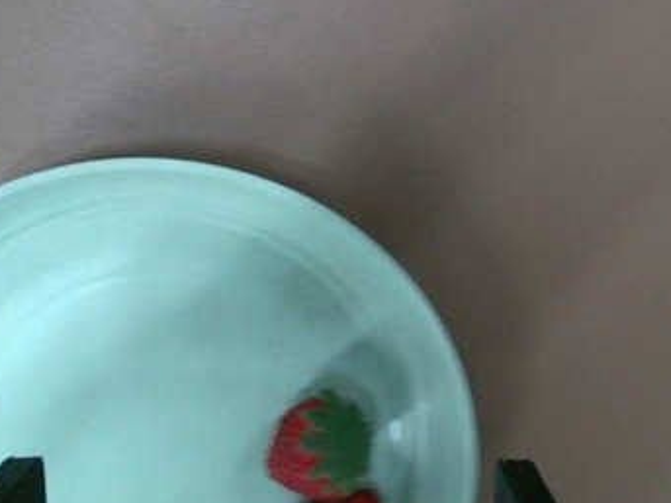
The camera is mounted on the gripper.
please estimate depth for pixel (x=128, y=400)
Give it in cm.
24.6 cm.
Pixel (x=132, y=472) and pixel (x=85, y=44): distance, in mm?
138 mm.
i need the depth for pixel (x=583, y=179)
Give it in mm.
252 mm.
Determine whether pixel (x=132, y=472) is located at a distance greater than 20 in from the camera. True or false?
False.
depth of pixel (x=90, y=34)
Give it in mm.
224 mm.
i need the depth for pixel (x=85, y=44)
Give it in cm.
22.5 cm.
